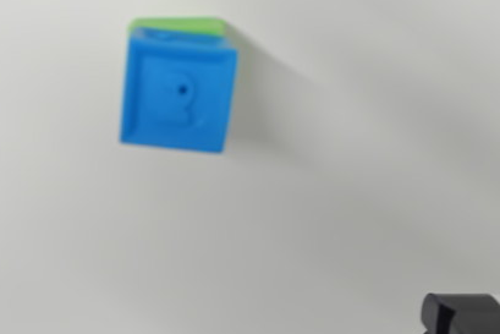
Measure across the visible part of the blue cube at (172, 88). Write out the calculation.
True span ~ 5.3 cm
Opposite edges: (124, 83), (231, 96)
Span in the image = sqrt((231 - 124)**2 + (96 - 83)**2) = 108 px
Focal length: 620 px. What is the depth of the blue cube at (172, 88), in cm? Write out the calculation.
Depth = focal length * true span / span in the image = 620 * 5.3 / 108 = 30.4 cm
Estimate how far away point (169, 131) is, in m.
0.309
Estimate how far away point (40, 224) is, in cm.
43.3
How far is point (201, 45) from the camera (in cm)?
30.5
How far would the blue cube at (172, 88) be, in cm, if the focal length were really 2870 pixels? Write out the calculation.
Depth = focal length * true span / span in the image = 2870 * 5.3 / 108 = 140.8 cm
